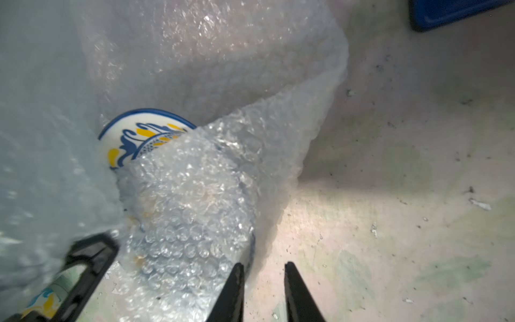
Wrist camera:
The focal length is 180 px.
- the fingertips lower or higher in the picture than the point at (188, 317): higher
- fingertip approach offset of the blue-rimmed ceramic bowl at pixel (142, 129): 2.0 inches
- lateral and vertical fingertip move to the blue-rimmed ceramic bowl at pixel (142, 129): left by 3.0 inches / up by 2.2 inches
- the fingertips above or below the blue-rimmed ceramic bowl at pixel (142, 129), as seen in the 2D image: below
